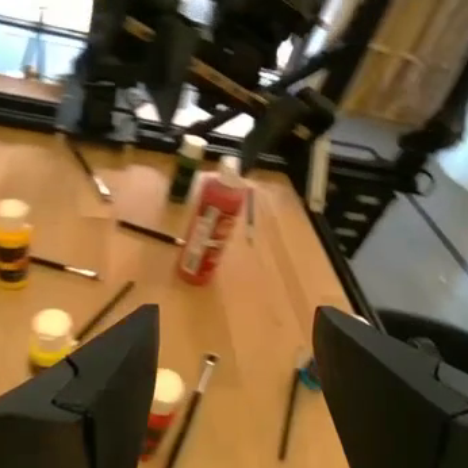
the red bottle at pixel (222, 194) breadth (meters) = 0.04
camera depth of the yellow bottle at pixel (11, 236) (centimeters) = 42
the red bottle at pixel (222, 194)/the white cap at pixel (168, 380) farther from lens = red bottle
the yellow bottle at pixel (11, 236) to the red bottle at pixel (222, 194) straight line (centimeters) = 21
